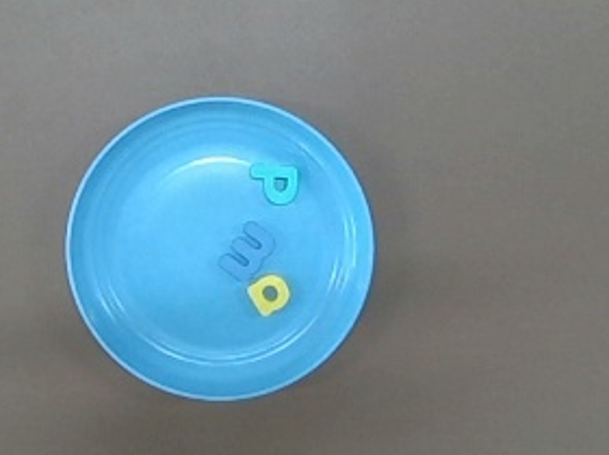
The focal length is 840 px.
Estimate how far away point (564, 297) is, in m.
0.569
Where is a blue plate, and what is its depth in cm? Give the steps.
Position in the image: (222, 224)
Endpoints: (68, 249), (373, 249)
Size in the image = 373 − 68 = 305 px
True size ≈ 19.6 cm
Depth = focal length × true size / size in the image = 840 × 19.6 / 305 = 54.0 cm
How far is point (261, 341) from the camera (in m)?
0.563
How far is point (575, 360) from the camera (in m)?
0.574
